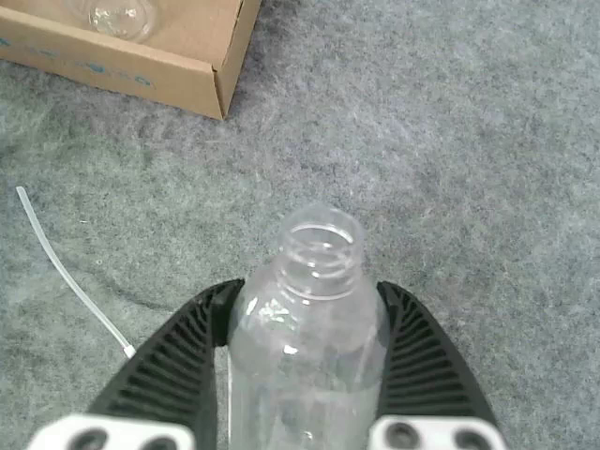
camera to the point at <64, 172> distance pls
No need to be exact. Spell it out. Twenty-three centimetres
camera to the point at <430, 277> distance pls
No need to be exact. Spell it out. Twenty-three centimetres
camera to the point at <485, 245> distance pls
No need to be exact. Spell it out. Twenty-four centimetres
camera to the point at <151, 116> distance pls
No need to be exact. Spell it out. Twenty-three centimetres
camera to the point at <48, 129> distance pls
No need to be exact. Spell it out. Twenty-three centimetres
